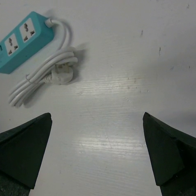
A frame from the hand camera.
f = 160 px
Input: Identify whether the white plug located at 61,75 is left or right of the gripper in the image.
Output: left
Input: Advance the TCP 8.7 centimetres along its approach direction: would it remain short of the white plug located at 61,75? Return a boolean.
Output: true
